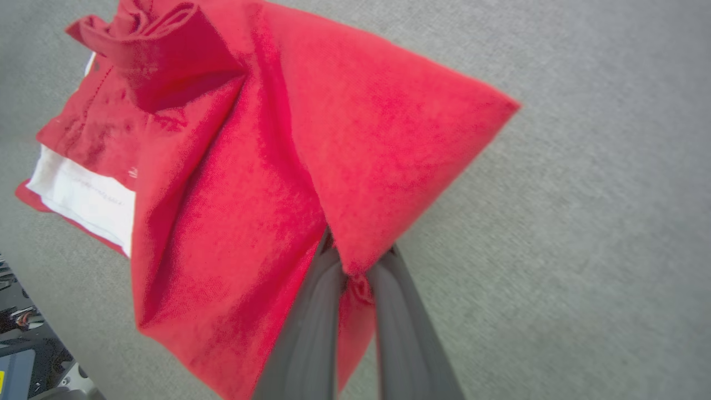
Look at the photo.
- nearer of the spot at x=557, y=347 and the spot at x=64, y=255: The spot at x=557, y=347.
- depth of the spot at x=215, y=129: 14.0 cm.
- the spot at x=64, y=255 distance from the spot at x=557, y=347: 29.2 cm.
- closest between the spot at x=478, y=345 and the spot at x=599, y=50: The spot at x=478, y=345.
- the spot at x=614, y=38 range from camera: 16.1 cm.
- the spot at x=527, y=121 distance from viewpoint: 14.9 cm.
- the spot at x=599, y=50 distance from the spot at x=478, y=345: 18.9 cm.
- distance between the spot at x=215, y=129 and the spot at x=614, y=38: 24.6 cm.
